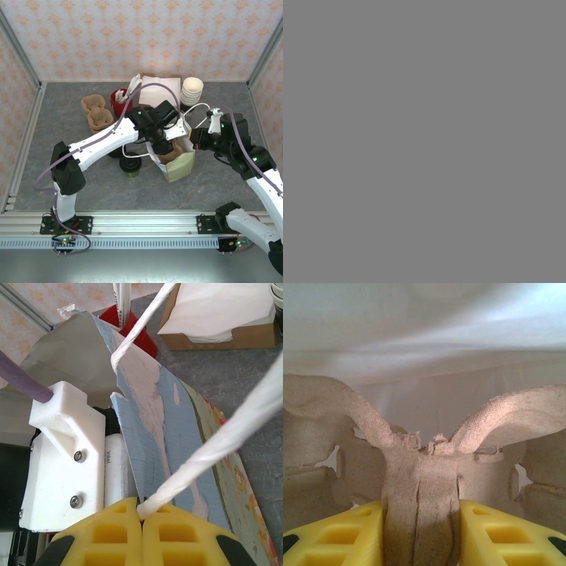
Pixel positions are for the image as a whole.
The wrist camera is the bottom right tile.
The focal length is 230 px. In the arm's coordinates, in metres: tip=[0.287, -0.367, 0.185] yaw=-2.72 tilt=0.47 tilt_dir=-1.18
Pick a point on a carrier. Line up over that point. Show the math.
Carrier: at (309, 454)
Where the gripper would land: (421, 510)
Gap right in the picture ≈ -0.060 m
Gap up in the picture ≈ 0.020 m
Picture right, in the arm's axes = (cos(yaw), sin(yaw)) = (cos(-2.72), sin(-2.72)) = (-0.912, -0.409)
Picture up, in the arm's axes = (-sin(yaw), cos(yaw)) = (0.409, -0.912)
Move = gap right × picture right + gap up × picture up = -0.060 × (-0.912, -0.409) + 0.020 × (0.409, -0.912) = (0.063, 0.006) m
Target = tip + move = (0.287, -0.367) + (0.063, 0.006) = (0.350, -0.361) m
Length of the move = √(0.063² + 0.006²) = 0.063 m
Lined up already (within 0.02 m)? 0.063 ≥ 0.02, so no
